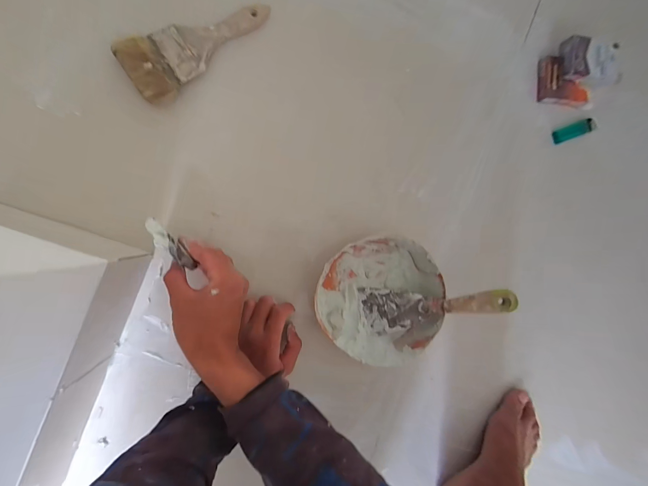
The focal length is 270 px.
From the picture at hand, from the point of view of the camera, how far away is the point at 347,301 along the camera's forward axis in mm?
391

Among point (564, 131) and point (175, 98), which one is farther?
point (564, 131)

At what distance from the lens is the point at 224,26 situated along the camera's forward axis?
35.0cm

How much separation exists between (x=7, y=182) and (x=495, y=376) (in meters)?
0.74

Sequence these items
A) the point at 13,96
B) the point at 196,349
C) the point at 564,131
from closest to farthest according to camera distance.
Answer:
the point at 196,349 < the point at 13,96 < the point at 564,131

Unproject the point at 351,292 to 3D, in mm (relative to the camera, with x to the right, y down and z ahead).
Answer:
(40, 72, 396)

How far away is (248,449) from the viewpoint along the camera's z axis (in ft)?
0.82

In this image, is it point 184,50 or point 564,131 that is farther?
point 564,131

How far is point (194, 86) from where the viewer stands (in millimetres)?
349

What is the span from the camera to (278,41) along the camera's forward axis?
390 millimetres

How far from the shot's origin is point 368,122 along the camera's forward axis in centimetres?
41.8

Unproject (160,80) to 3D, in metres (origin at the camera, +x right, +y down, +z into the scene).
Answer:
(-0.198, -0.197, 0.331)

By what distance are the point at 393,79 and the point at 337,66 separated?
8.7 cm

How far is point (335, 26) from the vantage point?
1.330 feet

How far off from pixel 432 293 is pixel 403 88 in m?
0.31

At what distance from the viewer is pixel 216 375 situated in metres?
0.27

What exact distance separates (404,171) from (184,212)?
32.1cm

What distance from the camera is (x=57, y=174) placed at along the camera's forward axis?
0.33 m

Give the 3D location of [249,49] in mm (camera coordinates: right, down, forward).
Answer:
(-102, -264, 373)

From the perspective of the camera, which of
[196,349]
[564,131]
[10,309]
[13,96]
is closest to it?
[10,309]

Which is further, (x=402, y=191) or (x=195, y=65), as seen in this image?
(x=402, y=191)

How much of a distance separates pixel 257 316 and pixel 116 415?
0.23 m

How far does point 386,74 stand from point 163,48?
0.30 metres
